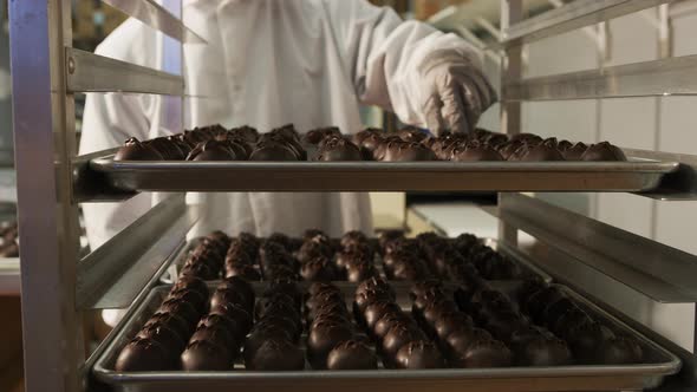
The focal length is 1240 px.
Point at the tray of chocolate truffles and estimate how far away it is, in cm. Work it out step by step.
Pixel: (369, 163)
Edge pixels: (90, 163), (676, 163)
Span in pixels = 676 - 90 = 586 px
Real span ~ 47.2 cm
Distance = focal length * real span / span in pixels = 1240 * 47.2 / 586 = 99.9 cm
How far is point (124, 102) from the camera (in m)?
1.809
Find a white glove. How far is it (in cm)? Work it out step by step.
Pixel: (453, 91)
Edge pixels: (443, 50), (463, 131)
Span in pixels = sqrt((463 - 443)**2 + (131 - 50)**2) = 83 px
Real span ~ 10.1 cm
Distance = focal length * real span / span in pixels = 1240 * 10.1 / 83 = 150.9 cm
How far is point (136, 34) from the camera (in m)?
1.849
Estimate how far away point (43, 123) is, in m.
0.925
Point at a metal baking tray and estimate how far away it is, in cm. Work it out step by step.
Pixel: (382, 174)
Edge pixels: (89, 164), (675, 169)
Span in pixels = sqrt((675 - 89)**2 + (169 - 164)**2) = 586 px
Real span ~ 46.6 cm
Distance = focal length * real span / span in pixels = 1240 * 46.6 / 586 = 98.6 cm
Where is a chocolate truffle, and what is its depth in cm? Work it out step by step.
Pixel: (277, 357)
Edge pixels: (245, 361), (304, 355)
Span in pixels = sqrt((304 - 245)**2 + (361 - 355)**2) = 59 px
Real span ~ 4.8 cm
Distance = focal length * real span / span in pixels = 1240 * 4.8 / 59 = 100.9 cm
